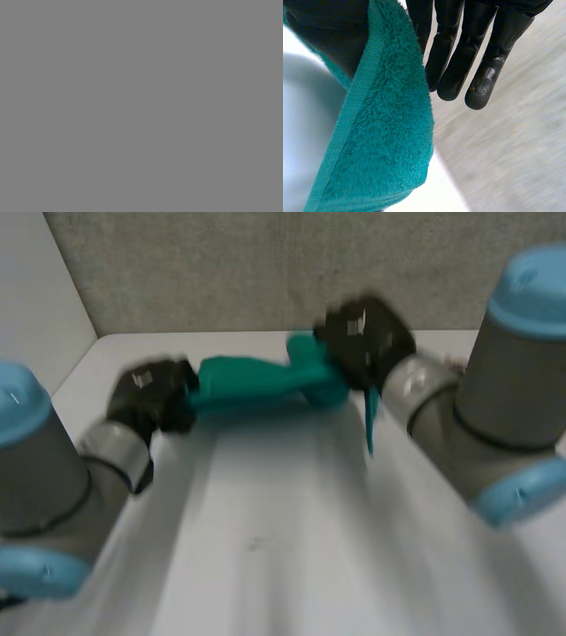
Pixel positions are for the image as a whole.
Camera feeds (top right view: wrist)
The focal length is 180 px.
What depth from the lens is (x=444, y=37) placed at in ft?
0.441

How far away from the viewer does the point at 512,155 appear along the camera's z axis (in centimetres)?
55.9

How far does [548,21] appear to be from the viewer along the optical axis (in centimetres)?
56.7

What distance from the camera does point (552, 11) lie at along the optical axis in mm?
566

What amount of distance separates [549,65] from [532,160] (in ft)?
0.997

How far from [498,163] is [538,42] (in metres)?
0.423

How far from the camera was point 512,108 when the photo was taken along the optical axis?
579 millimetres

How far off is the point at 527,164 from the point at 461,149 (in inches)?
8.32

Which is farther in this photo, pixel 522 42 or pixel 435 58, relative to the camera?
pixel 522 42

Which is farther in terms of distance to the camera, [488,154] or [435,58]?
[488,154]

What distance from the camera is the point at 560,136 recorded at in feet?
1.667

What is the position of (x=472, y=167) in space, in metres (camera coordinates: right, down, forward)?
(0.174, 0.222, 0.611)

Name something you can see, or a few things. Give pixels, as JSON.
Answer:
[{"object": "fluffy towel", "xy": [389, 133]}]

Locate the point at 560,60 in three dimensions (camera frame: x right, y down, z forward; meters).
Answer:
(0.428, -0.135, 0.536)

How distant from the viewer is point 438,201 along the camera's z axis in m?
0.524

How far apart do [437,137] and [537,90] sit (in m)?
0.379

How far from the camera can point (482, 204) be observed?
1.900 ft
